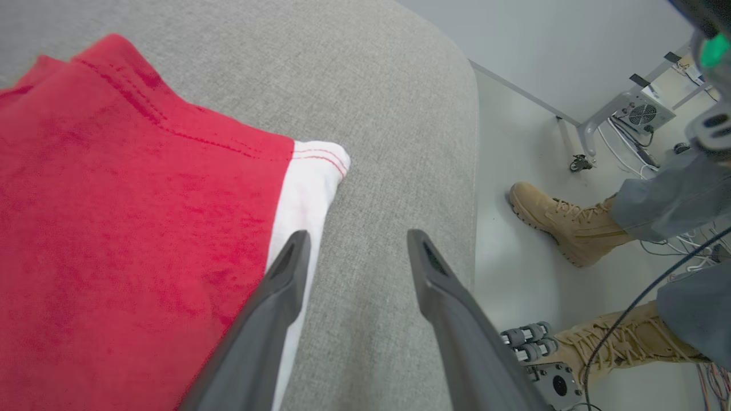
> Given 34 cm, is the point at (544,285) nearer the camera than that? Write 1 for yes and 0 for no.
0
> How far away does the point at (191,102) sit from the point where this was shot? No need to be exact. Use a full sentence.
The z-distance from the camera to the point at (191,102) is 13 cm.
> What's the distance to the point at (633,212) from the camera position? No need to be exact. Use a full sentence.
The point at (633,212) is at a depth of 54 cm.
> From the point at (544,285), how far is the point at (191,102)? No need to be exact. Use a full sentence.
From the point at (544,285) to the point at (191,102) it is 74 cm.
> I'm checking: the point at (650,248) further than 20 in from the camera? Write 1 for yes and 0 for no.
1
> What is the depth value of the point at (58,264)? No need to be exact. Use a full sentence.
The range from the camera to the point at (58,264) is 8 cm.
